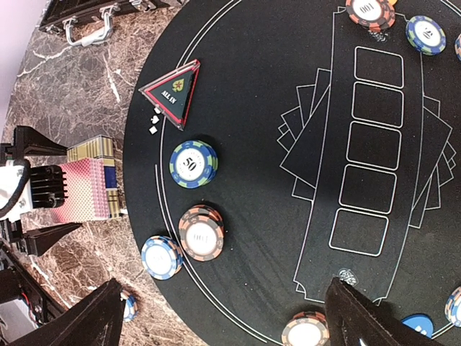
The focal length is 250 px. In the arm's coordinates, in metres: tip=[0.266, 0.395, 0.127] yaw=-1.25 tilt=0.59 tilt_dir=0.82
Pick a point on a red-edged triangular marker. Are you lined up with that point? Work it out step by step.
Red-edged triangular marker: at (170, 93)
Where the gripper would land: (265, 243)
Gap right in the picture: about -0.087 m
Gap up in the picture: about 0.137 m
Picture right, in the arm's axes = (cos(yaw), sin(yaw)) = (cos(-1.25), sin(-1.25)) = (0.315, -0.949)
Picture up, in the arm's axes = (-sin(yaw), cos(yaw)) = (0.949, 0.315)
Move = gap right * picture right + gap up * picture up = -0.087 * (0.315, -0.949) + 0.137 * (0.949, 0.315) = (0.103, 0.126) m
Goal = tip + move = (0.266, 0.395) + (0.103, 0.126) = (0.369, 0.521) m
Distance to move = sqrt(0.103^2 + 0.126^2) = 0.163 m
Lined up (within 0.02 m)? 0.163 >= 0.02, so no
